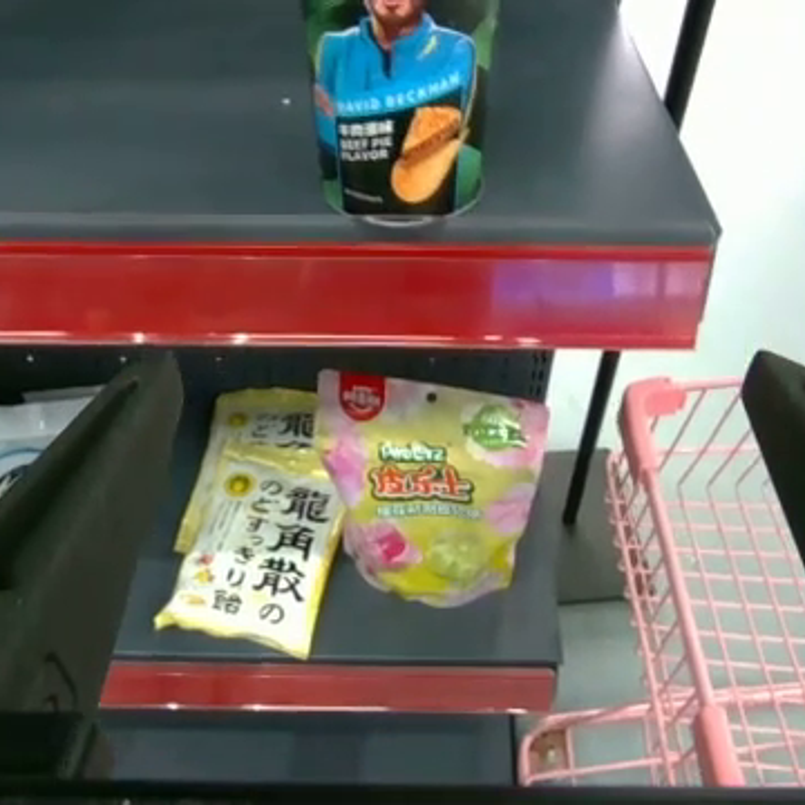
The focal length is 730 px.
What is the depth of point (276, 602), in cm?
61.0
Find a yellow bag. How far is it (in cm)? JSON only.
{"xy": [258, 537], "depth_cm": 64.2}
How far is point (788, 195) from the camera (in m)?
2.06
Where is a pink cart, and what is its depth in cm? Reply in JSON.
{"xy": [714, 741], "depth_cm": 34.7}
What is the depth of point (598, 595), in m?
1.17
